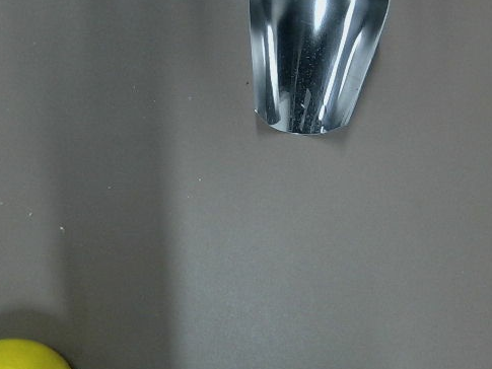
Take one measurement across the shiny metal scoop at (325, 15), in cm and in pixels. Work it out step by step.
Actual span ≈ 9.3 cm
Opposite edges: (251, 15), (385, 15)
Span in the image = 385 - 251 = 134 px
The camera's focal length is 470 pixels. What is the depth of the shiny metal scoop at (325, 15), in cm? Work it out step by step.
Depth = focal length × actual span / span in the image = 470 × 9.3 / 134 = 32.6 cm
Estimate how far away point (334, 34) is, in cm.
32.6
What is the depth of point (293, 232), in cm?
36.6
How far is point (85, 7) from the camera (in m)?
0.36
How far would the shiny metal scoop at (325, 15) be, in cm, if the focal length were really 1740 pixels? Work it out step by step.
Depth = focal length × actual span / span in the image = 1740 × 9.3 / 134 = 120.8 cm
